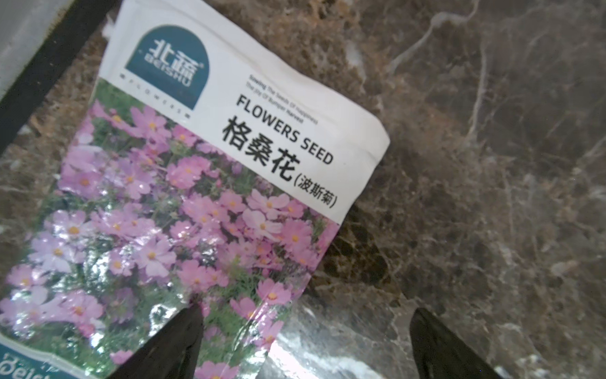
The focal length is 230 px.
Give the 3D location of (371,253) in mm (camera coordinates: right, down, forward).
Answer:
(30, 26, 100)

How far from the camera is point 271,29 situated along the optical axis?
93 mm

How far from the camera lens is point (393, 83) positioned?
0.313ft

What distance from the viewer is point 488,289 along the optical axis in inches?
4.03

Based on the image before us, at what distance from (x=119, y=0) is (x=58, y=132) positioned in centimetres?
5.6

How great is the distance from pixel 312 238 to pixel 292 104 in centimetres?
5.0

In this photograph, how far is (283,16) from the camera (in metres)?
0.093

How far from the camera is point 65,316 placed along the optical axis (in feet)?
0.314

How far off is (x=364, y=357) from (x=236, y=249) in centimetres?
7.4

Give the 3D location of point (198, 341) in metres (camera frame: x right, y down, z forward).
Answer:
(-0.042, 0.058, 0.093)

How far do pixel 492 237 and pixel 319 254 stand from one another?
77mm

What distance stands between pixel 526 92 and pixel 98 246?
7.39 inches

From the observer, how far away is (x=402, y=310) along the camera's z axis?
0.102 meters

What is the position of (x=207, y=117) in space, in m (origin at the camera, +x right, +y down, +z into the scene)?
(-0.037, -0.026, 0.089)

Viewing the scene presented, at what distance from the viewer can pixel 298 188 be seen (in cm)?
9.0

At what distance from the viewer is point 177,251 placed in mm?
93

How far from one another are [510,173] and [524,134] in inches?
0.65

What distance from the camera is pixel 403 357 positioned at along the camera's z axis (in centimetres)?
10.3
